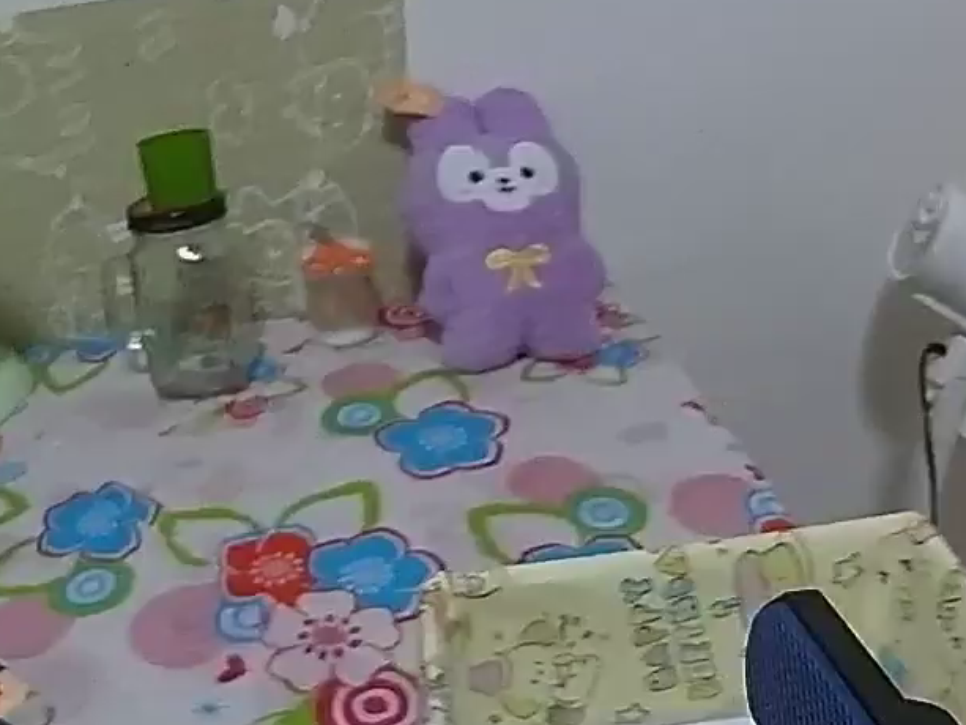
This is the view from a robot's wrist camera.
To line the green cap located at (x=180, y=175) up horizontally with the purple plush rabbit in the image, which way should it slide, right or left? right
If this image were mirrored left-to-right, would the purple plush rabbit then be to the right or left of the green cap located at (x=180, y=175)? left
